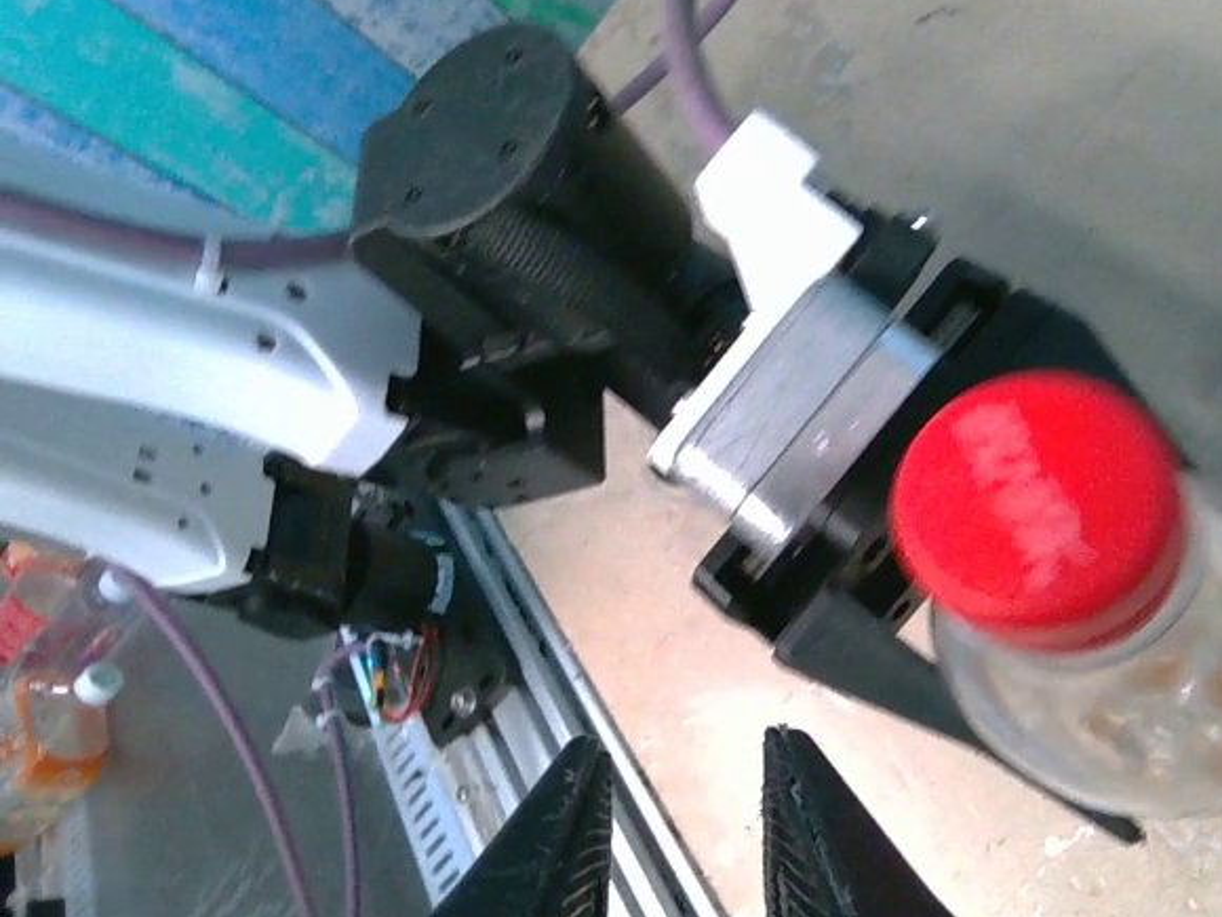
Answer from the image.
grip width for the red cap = 29 millimetres
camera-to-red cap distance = 82 millimetres
